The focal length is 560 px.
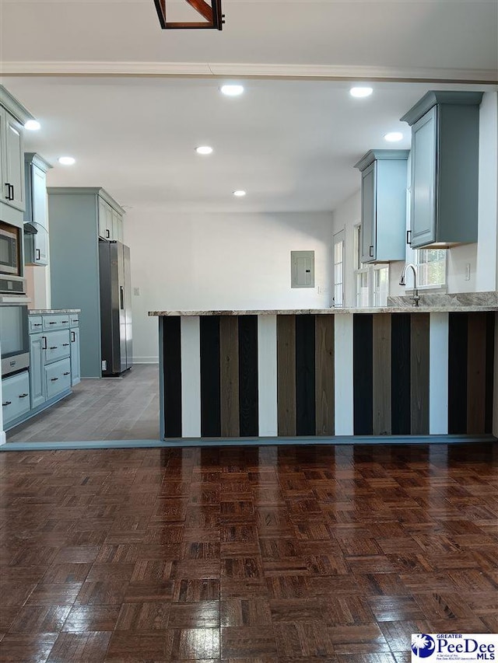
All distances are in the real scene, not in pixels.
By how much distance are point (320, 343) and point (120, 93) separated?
2.30 m

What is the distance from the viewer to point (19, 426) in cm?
436

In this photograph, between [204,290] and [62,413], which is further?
[204,290]

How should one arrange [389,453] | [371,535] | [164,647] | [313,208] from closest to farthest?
[164,647] < [371,535] < [389,453] < [313,208]

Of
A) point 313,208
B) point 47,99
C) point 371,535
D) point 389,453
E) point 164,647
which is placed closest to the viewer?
point 164,647

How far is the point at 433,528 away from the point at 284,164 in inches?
189

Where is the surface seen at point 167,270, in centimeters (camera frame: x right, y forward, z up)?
(-135, 936, 102)

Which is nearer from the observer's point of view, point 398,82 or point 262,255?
point 398,82

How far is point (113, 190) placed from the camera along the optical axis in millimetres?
7547

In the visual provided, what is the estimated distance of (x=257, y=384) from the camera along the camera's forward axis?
3729 millimetres

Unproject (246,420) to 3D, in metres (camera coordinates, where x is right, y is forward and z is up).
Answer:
(-0.02, 3.75, -0.59)

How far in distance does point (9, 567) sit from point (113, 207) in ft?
22.8

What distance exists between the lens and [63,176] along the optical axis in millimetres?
6691

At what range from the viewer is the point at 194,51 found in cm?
338

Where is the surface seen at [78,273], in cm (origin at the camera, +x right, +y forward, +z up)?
(-221, 729, 74)

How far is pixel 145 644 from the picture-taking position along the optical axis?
151cm

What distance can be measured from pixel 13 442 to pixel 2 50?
2.49 meters

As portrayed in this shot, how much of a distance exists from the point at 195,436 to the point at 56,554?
1715mm

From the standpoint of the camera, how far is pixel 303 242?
9484mm

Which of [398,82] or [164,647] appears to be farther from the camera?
[398,82]

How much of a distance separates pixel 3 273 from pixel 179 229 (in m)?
5.43

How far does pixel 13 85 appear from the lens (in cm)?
372

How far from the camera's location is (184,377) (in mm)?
3719
